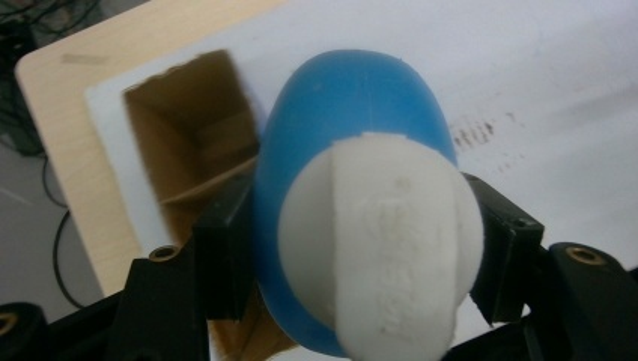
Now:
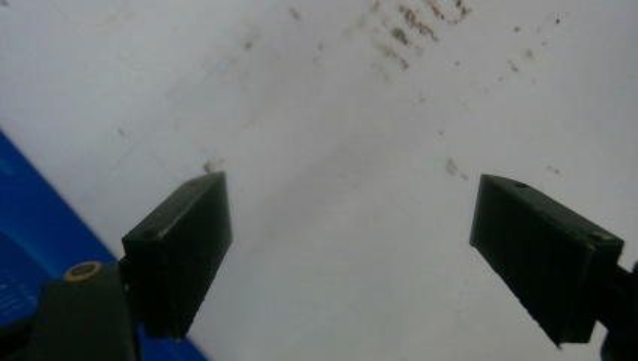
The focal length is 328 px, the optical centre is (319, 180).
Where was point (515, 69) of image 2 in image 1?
[500, 170]
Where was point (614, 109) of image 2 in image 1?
[537, 200]
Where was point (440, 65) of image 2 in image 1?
[470, 158]
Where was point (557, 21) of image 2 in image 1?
[521, 157]
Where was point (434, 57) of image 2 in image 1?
[469, 154]
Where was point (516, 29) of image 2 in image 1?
[505, 154]
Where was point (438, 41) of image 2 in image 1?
[472, 148]
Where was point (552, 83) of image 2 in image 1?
[514, 181]
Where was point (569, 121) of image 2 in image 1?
[518, 199]
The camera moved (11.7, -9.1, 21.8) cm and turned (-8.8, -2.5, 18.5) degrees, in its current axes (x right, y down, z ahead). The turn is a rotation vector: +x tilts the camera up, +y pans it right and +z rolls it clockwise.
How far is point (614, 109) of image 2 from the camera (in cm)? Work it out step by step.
Match in image 1: (537, 200)
Lens distortion: small
Without the rotation = (537, 200) rotated by (8.8, 2.5, -18.5) degrees = (549, 74)
Shift in x = 549 − 614 = -65 px
Pixels from centre = 549 − 319 = 230 px
Depth = (focal length × move right − pixels from centre × move ahead) ÷ shift = (328 × 11.7 − 230 × 21.8) ÷ (-65) = (3837.6 − 5014) ÷ (-65) = -1176.4 ÷ (-65) = 18.1 cm
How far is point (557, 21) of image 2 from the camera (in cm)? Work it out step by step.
Match in image 1: (521, 157)
Lens distortion: small
Without the rotation = (521, 157) rotated by (8.8, 2.5, -18.5) degrees = (522, 34)
Shift in x = 522 − 557 = -35 px
Pixels from centre = 522 − 319 = 203 px
Depth = (focal length × move right − pixels from centre × move ahead) ÷ shift = (328 × 11.7 − 203 × 21.8) ÷ (-35) = (3837.6 − 4425.4) ÷ (-35) = -587.8 ÷ (-35) = 16.8 cm
